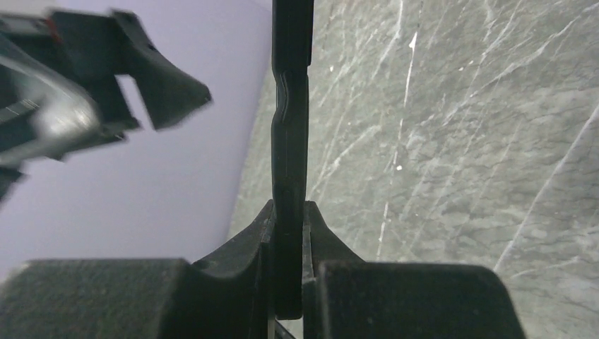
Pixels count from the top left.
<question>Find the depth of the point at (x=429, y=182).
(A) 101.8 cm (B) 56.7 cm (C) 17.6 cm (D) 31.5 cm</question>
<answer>D</answer>
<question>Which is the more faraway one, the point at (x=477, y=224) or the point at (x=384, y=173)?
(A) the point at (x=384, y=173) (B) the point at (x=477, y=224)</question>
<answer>A</answer>
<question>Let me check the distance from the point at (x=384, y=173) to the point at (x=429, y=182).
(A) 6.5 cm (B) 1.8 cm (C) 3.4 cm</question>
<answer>A</answer>
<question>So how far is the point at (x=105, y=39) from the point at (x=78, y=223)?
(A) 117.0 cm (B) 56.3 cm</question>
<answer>B</answer>
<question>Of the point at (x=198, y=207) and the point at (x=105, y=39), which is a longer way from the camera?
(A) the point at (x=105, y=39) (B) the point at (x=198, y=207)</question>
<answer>B</answer>
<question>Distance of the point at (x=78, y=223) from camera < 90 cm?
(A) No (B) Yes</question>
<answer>B</answer>
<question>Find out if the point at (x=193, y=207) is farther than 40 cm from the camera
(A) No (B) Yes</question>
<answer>B</answer>
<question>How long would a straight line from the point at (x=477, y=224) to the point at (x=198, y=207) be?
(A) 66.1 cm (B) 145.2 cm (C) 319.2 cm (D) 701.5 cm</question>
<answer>A</answer>
